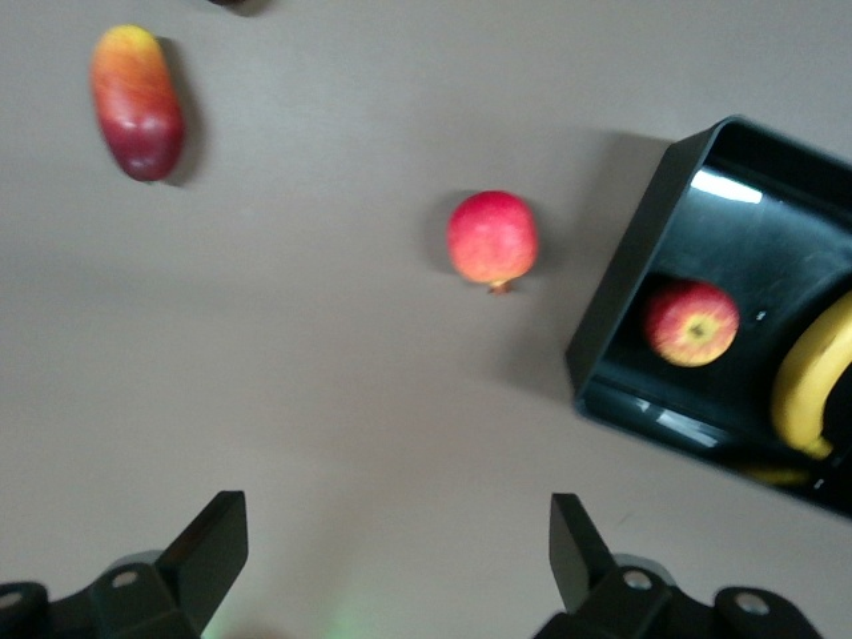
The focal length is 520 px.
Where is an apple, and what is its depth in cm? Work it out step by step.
Pixel: (691, 324)
Edges: (685, 367), (697, 282)
Apparent span = √((697 − 685)² + (367 − 282)²) = 86 px
Physical span ≈ 7.1 cm
Distance from the camera = focal length × physical span ÷ apparent span = 520 × 7.1 ÷ 86 = 42.9 cm
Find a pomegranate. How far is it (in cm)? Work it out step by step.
Pixel: (493, 238)
Edges: (492, 191), (492, 292)
Apparent span = 292 − 191 = 101 px
Physical span ≈ 8.6 cm
Distance from the camera = focal length × physical span ÷ apparent span = 520 × 8.6 ÷ 101 = 44.3 cm
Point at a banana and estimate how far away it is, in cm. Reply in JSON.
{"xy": [812, 386], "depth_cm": 45.1}
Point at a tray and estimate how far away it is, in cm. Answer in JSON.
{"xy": [626, 285], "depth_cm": 40.2}
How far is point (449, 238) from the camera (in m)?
0.428
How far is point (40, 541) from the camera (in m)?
0.612
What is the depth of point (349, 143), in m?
0.459
